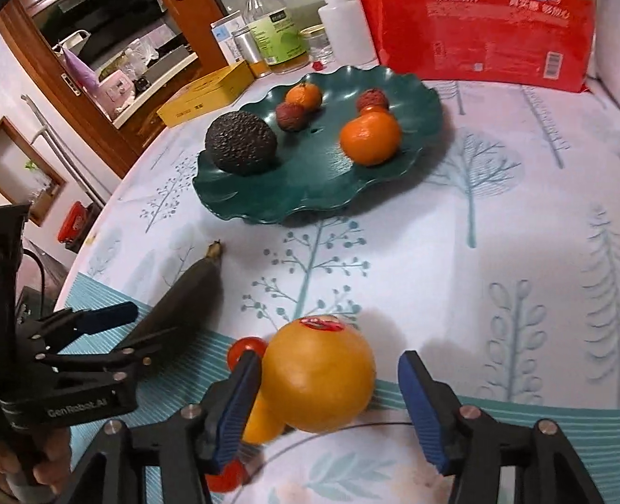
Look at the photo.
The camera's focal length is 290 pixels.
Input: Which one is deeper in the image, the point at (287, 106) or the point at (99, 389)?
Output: The point at (287, 106).
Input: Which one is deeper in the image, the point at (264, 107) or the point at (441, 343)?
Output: The point at (264, 107).
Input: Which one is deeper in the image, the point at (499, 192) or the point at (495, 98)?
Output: The point at (495, 98).
